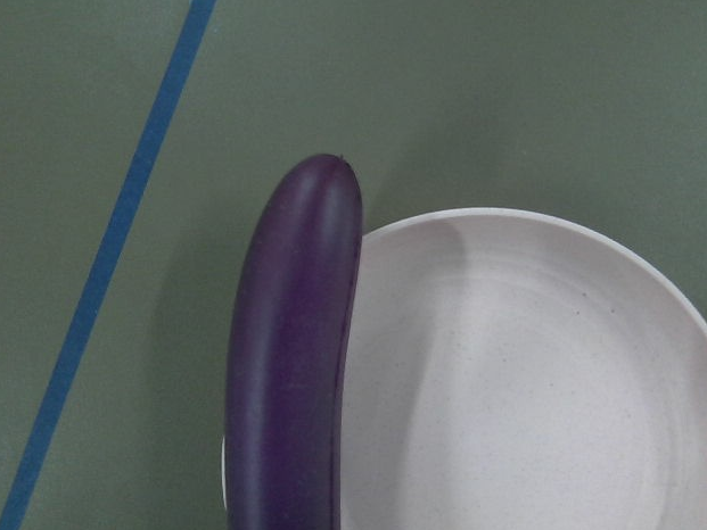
pixel (x=383, y=410) distance to camera: 0.226 meters
pixel (x=550, y=316) distance to camera: 0.220 meters
pixel (x=605, y=214) distance to camera: 0.226 meters
pixel (x=266, y=267) distance to camera: 0.167 meters
